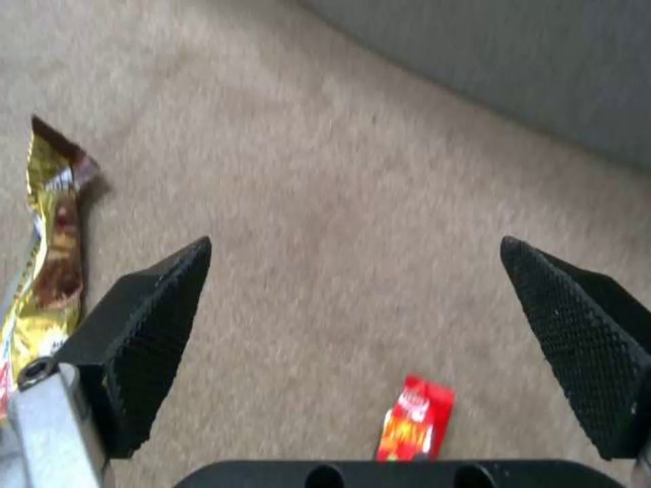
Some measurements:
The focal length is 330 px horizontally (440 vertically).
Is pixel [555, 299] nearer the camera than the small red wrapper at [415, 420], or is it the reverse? pixel [555, 299]
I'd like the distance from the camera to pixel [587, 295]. about 8.4 centimeters
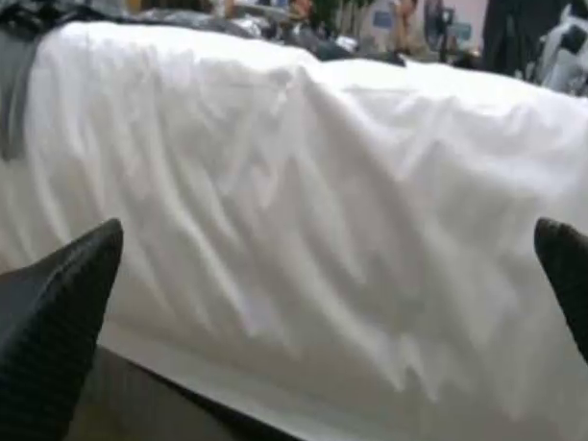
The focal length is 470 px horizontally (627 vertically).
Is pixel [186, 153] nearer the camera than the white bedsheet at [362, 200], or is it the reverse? the white bedsheet at [362, 200]
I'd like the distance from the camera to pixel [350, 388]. about 40.5 centimeters
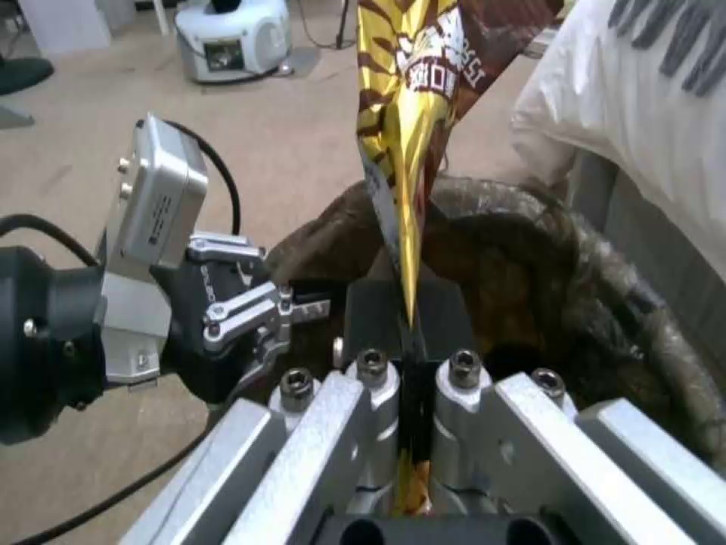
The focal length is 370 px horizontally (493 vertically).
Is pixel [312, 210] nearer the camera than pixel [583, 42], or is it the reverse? pixel [583, 42]
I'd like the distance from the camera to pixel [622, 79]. about 71.5 centimeters
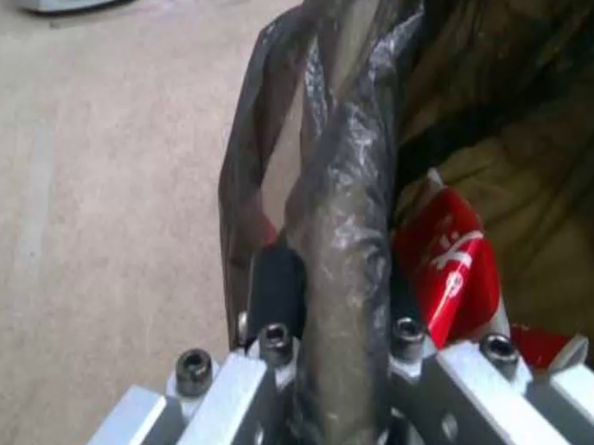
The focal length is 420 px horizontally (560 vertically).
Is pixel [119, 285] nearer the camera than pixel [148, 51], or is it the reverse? pixel [119, 285]
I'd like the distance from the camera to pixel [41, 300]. about 69.2 centimeters
